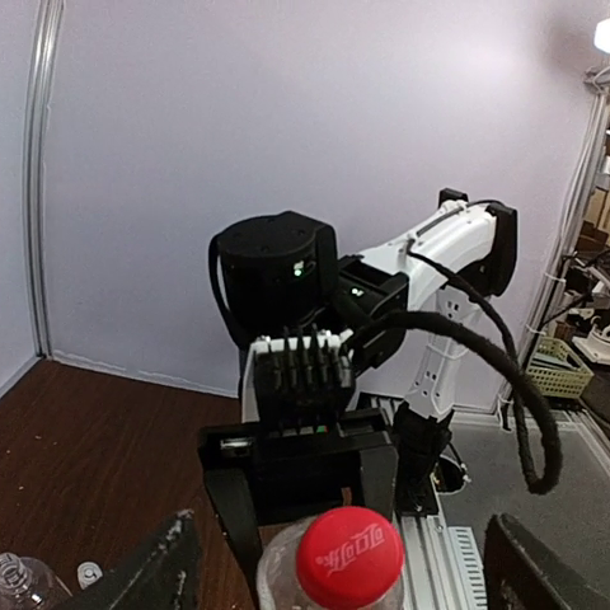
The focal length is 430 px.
Q: By how much, and which way, is the red cap off to the side of the gripper (m)?
A: right: 0.002
Q: Please tell me how far I should go up or down in the end effector's frame to center on the red cap. Report lengths in m.
A: down: 0.014
Q: Depth reading at the red cap (m)?
A: 0.104
